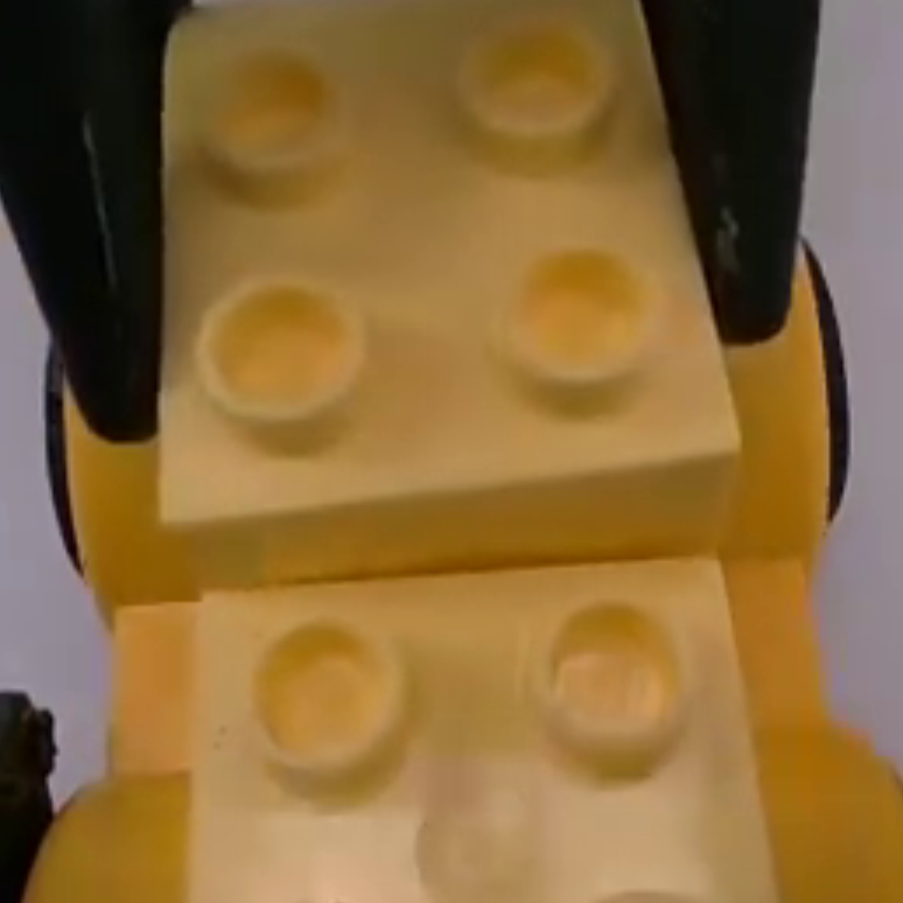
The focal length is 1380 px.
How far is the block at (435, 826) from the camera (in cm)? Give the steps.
Actual size ≈ 3.1 cm
Edges: (190, 826), (764, 826)
Size in the image = 764 - 190 = 574 px
Depth = focal length · actual size / size in the image = 1380 · 3.1 / 574 = 7.5 cm
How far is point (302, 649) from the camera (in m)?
0.079
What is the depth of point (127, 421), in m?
0.083
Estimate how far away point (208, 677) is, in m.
0.079
